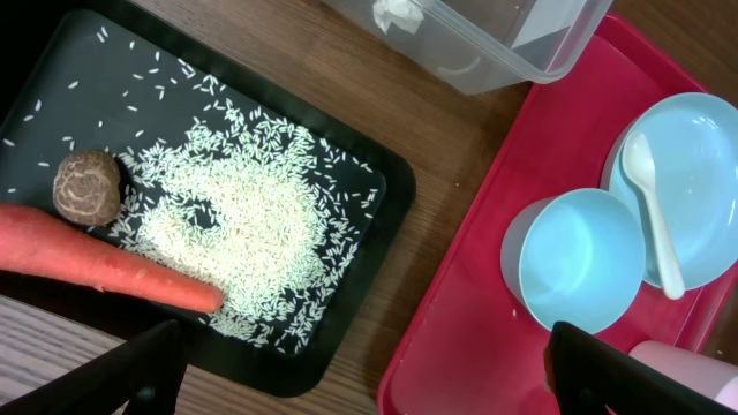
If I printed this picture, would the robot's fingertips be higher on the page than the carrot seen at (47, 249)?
No
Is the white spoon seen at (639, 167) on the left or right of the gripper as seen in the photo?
Right
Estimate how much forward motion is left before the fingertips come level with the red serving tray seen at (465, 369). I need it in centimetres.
Approximately 16.3 centimetres
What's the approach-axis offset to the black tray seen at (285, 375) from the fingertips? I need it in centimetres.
Approximately 12.8 centimetres
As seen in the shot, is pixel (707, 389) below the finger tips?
Yes
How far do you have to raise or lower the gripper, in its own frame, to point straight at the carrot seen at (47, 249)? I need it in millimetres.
47 millimetres down
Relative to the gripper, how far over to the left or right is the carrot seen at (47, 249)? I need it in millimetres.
192 millimetres to the left
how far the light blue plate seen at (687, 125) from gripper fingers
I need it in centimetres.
Approximately 42.6 centimetres
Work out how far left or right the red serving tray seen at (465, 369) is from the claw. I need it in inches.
3.3 inches to the right
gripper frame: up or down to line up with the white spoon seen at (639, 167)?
Down
